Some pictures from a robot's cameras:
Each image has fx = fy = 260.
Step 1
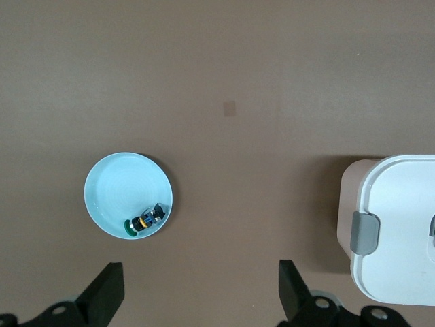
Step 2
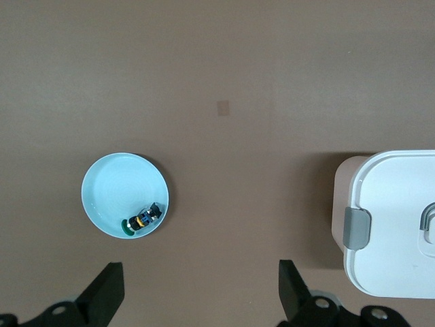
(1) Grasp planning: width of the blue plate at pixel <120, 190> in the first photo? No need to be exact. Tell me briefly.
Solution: It measures about 19 centimeters.
